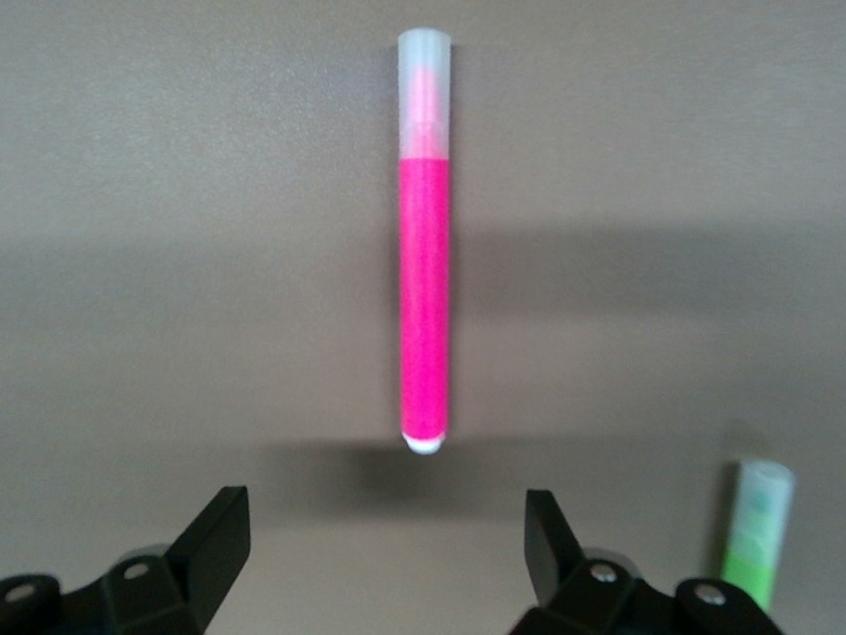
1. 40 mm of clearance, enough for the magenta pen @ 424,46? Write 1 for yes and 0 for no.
1
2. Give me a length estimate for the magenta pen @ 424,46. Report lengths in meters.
0.134
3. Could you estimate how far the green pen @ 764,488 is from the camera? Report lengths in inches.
7.1
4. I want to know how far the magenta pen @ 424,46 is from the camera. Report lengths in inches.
5.8
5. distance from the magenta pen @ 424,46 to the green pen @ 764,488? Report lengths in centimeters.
18.8
